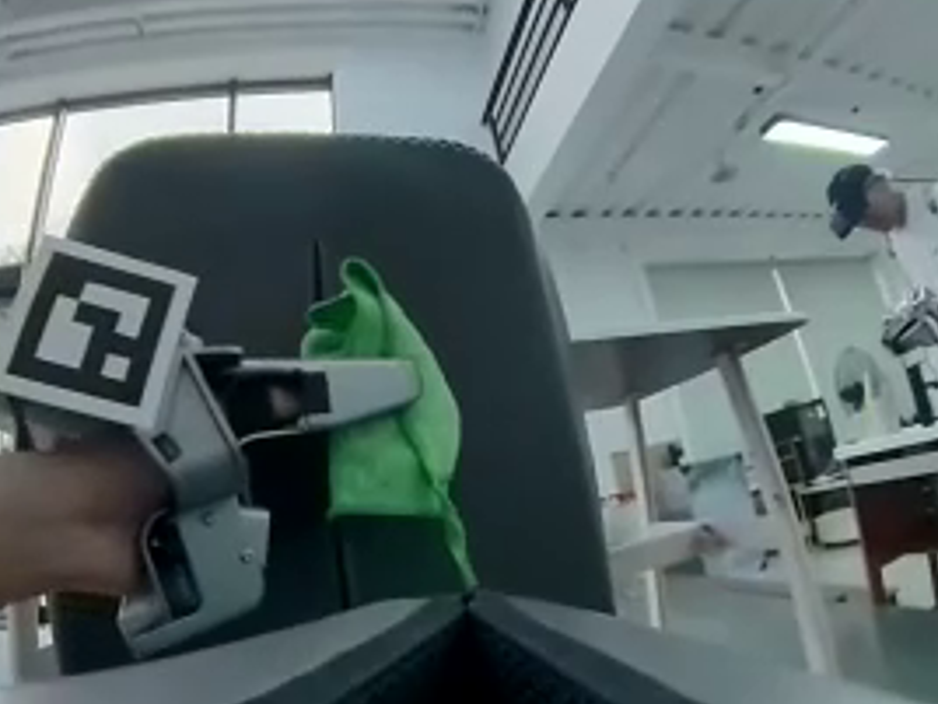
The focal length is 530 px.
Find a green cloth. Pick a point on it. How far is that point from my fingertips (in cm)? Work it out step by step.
Where the fingertips would meet: at (434, 588), depth ~ 10.7 cm
Green cloth: at (397, 460), depth ~ 27.2 cm
Forward = object depth - fingertip depth = 27.2 - 10.7 = 16.5 cm
Right of the fingertips ~ -2.9 cm
Down from the fingertips ~ 1.1 cm
Distance = sqrt(forward**2 + right**2 + down**2) = sqrt(16.5**2 + (-2.9)**2 + 1.1**2) = 16.8 cm
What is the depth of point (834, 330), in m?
4.768
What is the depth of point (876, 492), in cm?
135.3
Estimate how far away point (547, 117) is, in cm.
307.1
